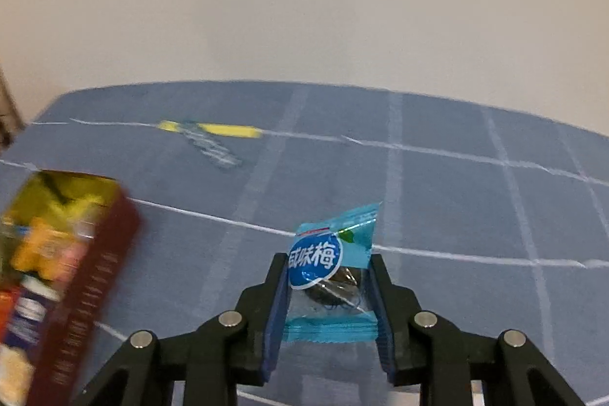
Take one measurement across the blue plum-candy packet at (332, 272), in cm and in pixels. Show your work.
True size ≈ 2.7 cm
Endpoints: (288, 271), (362, 273)
Size in the image = √((362 − 288)² + (273 − 271)²) = 74 px
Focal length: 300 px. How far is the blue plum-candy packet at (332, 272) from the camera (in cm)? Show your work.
Depth = focal length × true size / size in the image = 300 × 2.7 / 74 = 10.9 cm
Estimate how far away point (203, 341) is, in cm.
6.5
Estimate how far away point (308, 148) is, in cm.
30.3
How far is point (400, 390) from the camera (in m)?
0.142
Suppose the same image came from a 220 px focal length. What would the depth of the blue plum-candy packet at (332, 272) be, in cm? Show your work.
Depth = focal length × true size / size in the image = 220 × 2.7 / 74 = 8.0 cm
